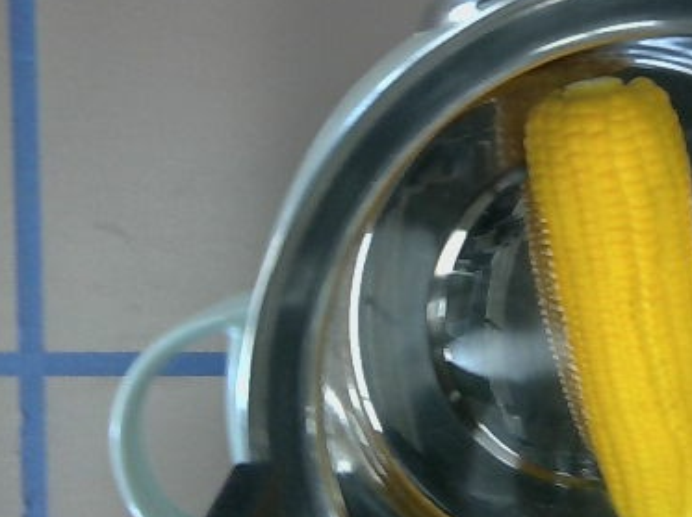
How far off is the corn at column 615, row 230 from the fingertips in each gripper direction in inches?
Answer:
Right: 1.2 inches, up: 1.1 inches, forward: 4.0 inches.
